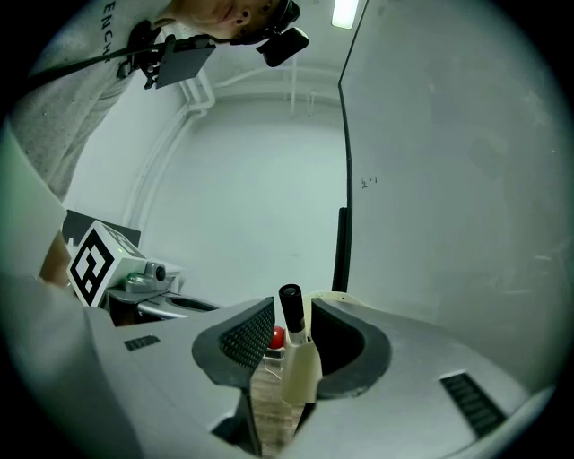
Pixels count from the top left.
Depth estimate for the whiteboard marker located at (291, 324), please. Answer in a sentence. From where the picture was taken, the whiteboard marker located at (291, 324) is about 3.9 inches away.
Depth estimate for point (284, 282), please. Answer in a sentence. From where the picture was taken, point (284, 282) is about 53.5 inches away.
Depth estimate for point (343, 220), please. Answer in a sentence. From where the picture was taken, point (343, 220) is about 10.7 inches away.
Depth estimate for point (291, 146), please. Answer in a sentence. From where the picture was taken, point (291, 146) is about 66.0 inches away.
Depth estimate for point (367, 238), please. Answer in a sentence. From where the picture was taken, point (367, 238) is about 7.7 inches away.
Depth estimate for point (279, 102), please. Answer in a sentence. From where the picture was taken, point (279, 102) is about 73.9 inches away.
